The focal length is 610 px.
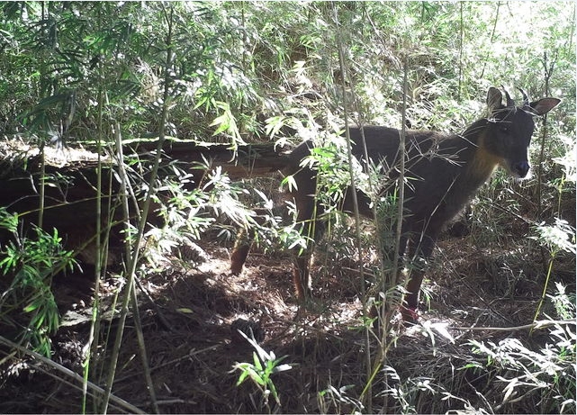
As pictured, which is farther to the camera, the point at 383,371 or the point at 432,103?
the point at 432,103

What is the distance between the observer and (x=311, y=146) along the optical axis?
455cm

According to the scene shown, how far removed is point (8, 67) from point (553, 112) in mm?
4377

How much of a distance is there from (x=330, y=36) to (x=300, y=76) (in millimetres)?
627

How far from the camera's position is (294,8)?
448 centimetres

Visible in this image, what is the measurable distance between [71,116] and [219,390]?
6.45 feet

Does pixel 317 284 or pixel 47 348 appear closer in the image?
pixel 47 348

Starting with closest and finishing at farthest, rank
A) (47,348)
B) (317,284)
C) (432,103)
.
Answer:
1. (47,348)
2. (317,284)
3. (432,103)

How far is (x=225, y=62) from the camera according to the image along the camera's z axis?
2.87 m

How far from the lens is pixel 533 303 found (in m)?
4.92

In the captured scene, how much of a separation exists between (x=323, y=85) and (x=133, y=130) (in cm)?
143

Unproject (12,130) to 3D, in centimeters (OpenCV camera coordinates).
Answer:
(-170, -47, 375)

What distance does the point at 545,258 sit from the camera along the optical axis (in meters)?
5.25

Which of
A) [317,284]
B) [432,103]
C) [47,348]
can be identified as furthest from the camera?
[432,103]

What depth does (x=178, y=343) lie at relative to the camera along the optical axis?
13.3 feet

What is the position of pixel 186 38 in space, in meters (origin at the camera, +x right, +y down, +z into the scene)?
(-0.47, -0.77, 2.79)

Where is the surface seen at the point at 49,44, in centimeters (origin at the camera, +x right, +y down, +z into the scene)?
(-104, -71, 265)

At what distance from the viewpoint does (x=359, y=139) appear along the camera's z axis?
15.8ft

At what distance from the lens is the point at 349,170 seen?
3.34 metres

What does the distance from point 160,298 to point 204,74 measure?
2.11 m

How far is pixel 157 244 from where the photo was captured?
3014mm

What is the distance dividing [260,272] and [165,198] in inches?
60.6
